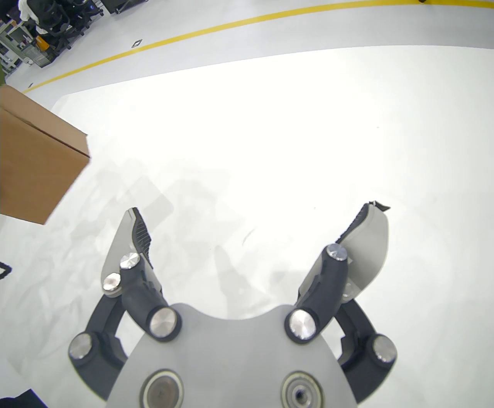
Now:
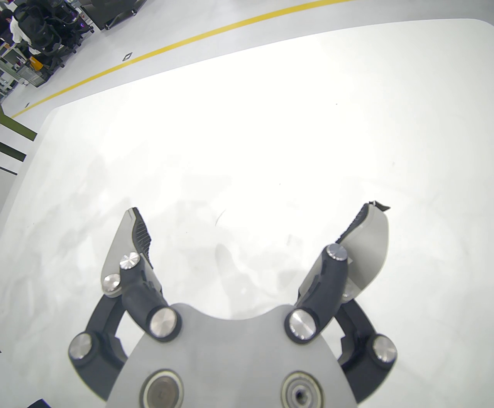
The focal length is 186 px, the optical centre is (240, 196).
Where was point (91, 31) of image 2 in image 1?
[100, 14]
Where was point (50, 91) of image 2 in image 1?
[55, 73]
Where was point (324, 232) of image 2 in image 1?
hidden
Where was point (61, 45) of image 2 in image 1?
[69, 26]
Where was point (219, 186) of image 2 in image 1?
[242, 203]
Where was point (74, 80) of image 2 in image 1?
[80, 63]
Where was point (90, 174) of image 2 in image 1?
[99, 172]
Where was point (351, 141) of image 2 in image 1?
[387, 170]
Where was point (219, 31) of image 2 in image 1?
[233, 25]
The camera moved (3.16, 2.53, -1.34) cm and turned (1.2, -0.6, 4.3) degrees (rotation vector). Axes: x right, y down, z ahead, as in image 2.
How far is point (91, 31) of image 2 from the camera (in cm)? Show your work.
Same point in image 1: (100, 14)
Lens distortion: too large to triangulate
Estimated depth: about 333.4 cm
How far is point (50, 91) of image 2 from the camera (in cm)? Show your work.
Same point in image 1: (55, 73)
Lens distortion: too large to triangulate
Estimated depth: about 289.4 cm
